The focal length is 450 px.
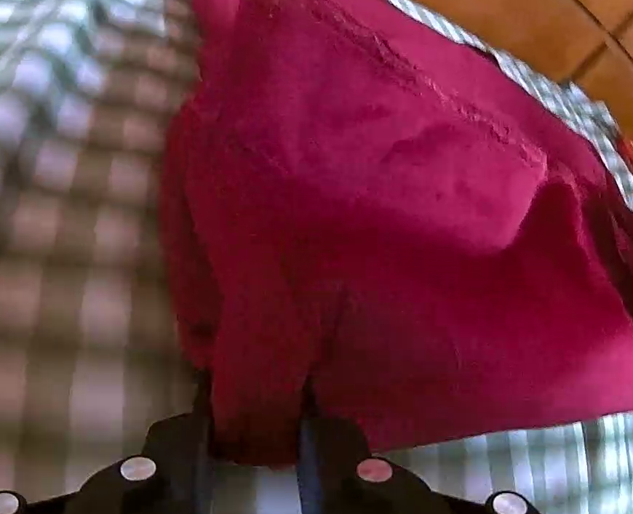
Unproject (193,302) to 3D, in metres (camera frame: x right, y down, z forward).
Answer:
(-0.037, 0.014, 0.133)

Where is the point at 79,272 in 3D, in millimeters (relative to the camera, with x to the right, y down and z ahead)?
(-74, 4, 127)

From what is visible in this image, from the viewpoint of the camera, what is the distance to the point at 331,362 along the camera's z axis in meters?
0.126

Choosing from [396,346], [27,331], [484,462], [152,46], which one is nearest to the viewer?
[27,331]

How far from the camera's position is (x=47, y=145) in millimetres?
146

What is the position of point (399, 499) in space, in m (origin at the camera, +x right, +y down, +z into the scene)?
(0.015, 0.041, 0.068)

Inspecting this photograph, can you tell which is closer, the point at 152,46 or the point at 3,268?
the point at 3,268

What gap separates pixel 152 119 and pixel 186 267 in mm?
82

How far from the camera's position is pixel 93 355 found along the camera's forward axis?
11.6 cm

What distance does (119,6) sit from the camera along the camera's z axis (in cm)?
21.0

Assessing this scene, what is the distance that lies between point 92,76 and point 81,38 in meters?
0.023

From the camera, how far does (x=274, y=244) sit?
0.134 metres

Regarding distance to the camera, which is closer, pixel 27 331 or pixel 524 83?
pixel 27 331

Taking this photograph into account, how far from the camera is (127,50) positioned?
0.644ft

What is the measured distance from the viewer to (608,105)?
69.8 centimetres

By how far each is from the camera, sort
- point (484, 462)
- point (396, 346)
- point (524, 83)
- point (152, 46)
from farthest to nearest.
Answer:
point (524, 83) → point (152, 46) → point (484, 462) → point (396, 346)

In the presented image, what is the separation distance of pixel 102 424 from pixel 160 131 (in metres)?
0.124

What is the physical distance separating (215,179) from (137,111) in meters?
0.072

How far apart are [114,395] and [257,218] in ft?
0.223

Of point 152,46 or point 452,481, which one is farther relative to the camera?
point 152,46

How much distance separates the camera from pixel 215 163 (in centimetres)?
14.1

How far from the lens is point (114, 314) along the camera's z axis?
0.413 feet

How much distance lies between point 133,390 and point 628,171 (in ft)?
2.364
